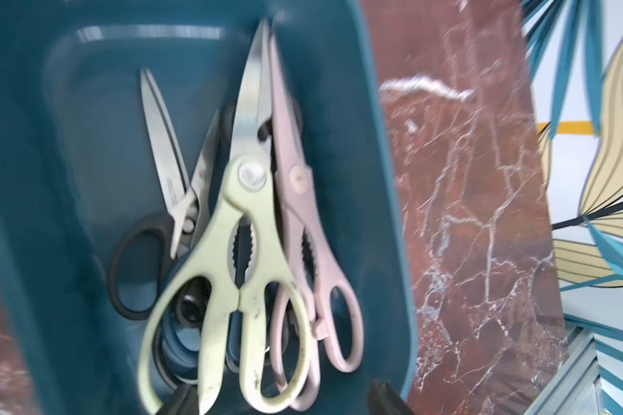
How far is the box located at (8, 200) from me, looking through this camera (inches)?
I'd say 3.8 inches.

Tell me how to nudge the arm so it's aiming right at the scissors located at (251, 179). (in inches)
Translate 0.7 inches left and 1.7 inches up.

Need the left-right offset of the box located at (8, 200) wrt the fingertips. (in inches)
From here, 3.7 inches left.

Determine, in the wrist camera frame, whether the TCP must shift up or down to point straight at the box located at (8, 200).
In the picture, up.

